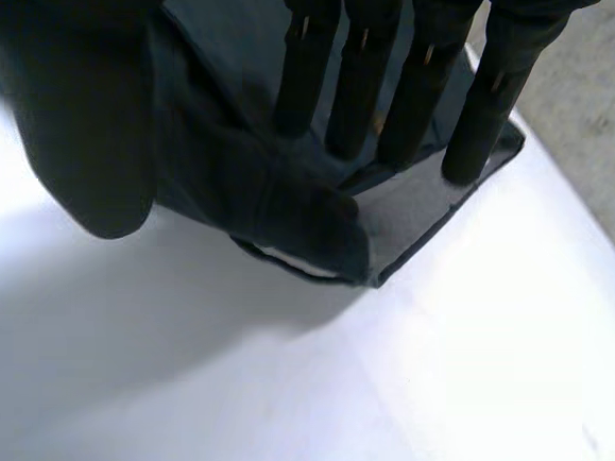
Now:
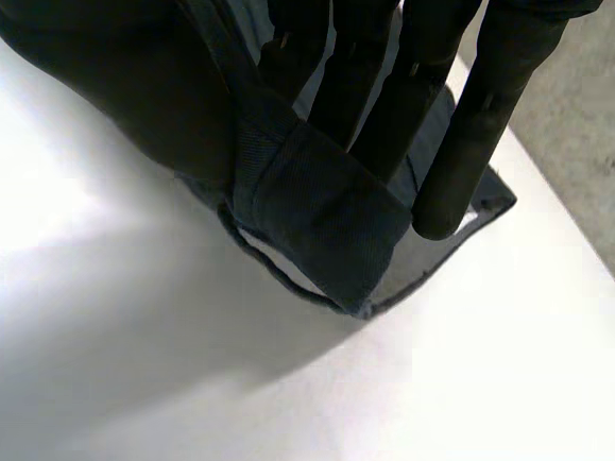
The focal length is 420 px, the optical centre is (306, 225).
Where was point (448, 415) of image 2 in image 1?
[471, 362]
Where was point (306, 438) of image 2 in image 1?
[345, 383]
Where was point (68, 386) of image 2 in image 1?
[116, 337]
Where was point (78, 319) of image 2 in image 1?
[117, 272]
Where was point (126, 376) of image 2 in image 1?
[171, 327]
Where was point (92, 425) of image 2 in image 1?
[144, 374]
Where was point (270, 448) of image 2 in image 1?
[313, 394]
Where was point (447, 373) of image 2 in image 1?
[467, 322]
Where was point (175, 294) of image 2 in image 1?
[209, 248]
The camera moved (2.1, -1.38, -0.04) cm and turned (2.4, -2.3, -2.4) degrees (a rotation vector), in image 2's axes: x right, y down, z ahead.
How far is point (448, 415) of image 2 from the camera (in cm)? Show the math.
Same point in image 1: (471, 362)
Lens distortion: small
With the camera's turn undone = (471, 362) rotated by (-2.4, 2.3, 2.4) degrees = (487, 392)
Shift in x = 487 − 448 = 39 px
Pixels from centre = 487 − 306 = 181 px
Depth = (focal length × move right − pixels from centre × move ahead) / shift = (420 × 2.1 − 181 × (-0.04)) / 39 = (882 − (-7.24)) / 39 = 889.24 / 39 = 22.8 cm
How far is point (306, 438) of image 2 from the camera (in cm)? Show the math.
Same point in image 1: (345, 383)
Lens distortion: small
With the camera's turn undone = (345, 383) rotated by (-2.4, 2.3, 2.4) degrees = (356, 406)
Shift in x = 356 − 306 = 50 px
Pixels from centre = 356 − 306 = 50 px
Depth = (focal length × move right − pixels from centre × move ahead) / shift = (420 × 2.1 − 50 × (-0.04)) / 50 = (882 − (-2)) / 50 = 884 / 50 = 17.7 cm
